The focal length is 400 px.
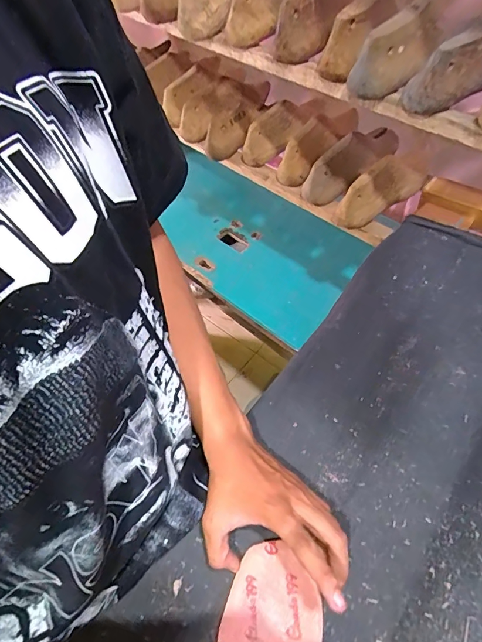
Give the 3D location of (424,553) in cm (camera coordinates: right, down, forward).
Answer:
(17.5, 22.2, 37.9)

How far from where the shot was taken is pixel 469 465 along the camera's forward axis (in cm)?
42.7

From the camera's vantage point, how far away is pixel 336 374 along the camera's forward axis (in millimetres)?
492

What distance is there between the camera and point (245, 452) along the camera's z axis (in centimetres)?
39.4

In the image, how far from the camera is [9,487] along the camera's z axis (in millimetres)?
220

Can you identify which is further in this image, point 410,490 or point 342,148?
point 342,148

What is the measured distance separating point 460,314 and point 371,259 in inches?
5.83

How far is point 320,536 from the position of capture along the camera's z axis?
1.132 feet

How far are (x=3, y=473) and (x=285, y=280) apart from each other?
0.784m

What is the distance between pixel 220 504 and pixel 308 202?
52.4cm

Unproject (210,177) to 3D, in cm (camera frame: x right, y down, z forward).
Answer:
(-8.8, -42.1, 116.0)

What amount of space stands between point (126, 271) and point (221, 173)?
96.8 cm

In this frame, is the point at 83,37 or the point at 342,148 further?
the point at 342,148

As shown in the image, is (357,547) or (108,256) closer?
(108,256)

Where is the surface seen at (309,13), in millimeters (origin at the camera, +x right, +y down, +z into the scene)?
(93, -420, 542)

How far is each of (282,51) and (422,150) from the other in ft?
1.612

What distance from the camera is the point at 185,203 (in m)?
1.130

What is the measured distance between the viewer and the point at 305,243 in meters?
1.023

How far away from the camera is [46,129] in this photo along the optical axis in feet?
0.618

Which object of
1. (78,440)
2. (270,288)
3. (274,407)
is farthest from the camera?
(270,288)

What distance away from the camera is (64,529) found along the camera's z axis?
258 millimetres

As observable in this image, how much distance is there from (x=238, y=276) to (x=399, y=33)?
588 mm

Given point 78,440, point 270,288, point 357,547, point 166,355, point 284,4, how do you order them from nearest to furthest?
1. point 78,440
2. point 166,355
3. point 357,547
4. point 284,4
5. point 270,288
